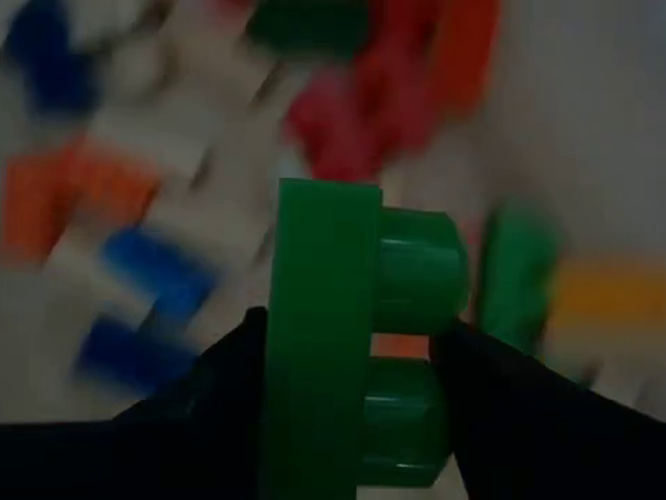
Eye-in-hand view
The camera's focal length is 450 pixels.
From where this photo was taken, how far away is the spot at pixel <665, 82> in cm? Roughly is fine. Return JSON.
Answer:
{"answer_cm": 27}
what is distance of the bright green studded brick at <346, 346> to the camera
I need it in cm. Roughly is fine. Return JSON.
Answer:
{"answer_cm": 8}
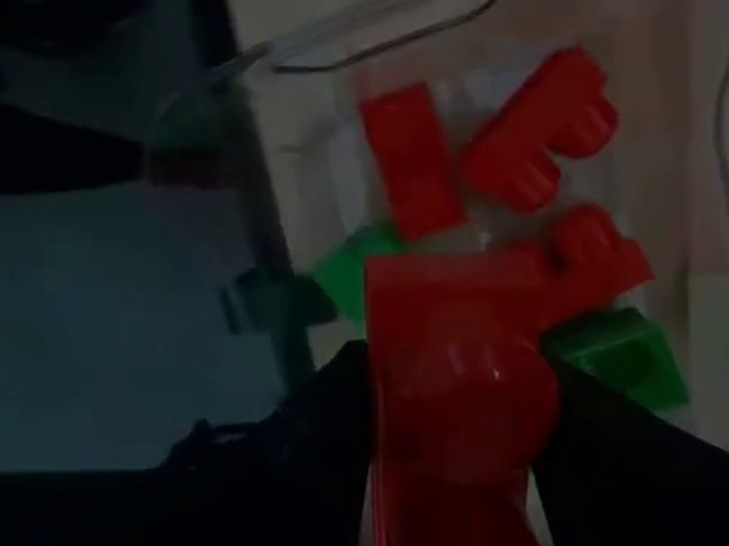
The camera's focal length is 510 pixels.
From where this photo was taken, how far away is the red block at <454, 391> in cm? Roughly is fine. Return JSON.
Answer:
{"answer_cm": 8}
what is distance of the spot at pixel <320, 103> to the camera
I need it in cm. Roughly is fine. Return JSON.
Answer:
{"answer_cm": 25}
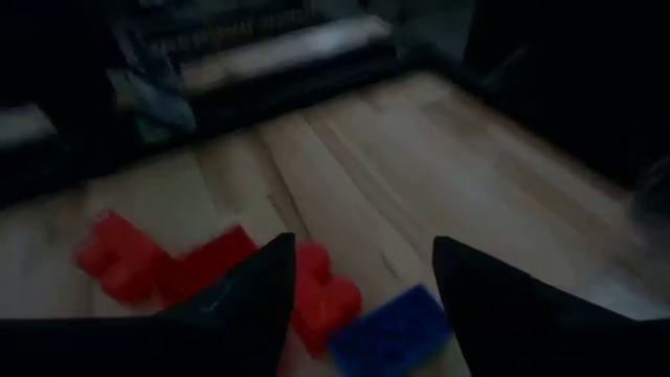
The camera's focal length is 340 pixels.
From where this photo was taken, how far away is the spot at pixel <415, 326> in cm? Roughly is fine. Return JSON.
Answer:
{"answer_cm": 18}
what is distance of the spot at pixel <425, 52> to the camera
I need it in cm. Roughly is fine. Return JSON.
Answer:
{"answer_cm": 43}
